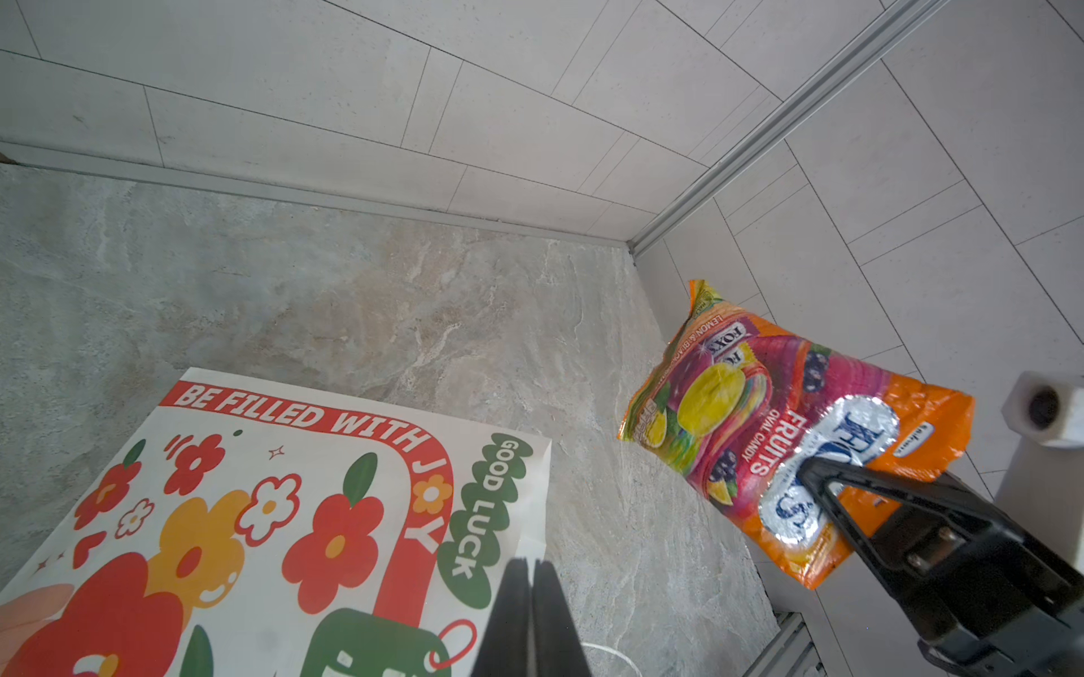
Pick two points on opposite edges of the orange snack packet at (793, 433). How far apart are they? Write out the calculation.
Actual size ≈ 12.5 cm
Edges: (744, 532), (834, 352)
Apparent size = √((834 − 744)² + (532 − 352)²) = 201 px
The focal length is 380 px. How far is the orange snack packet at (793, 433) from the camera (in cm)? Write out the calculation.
Depth = focal length × actual size ÷ apparent size = 380 × 12.5 ÷ 201 = 23.6 cm
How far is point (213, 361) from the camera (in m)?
0.356
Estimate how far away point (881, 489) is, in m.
0.222
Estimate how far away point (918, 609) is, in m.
0.208
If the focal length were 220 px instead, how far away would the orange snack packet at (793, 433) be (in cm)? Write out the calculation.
Depth = focal length × actual size ÷ apparent size = 220 × 12.5 ÷ 201 = 13.7 cm
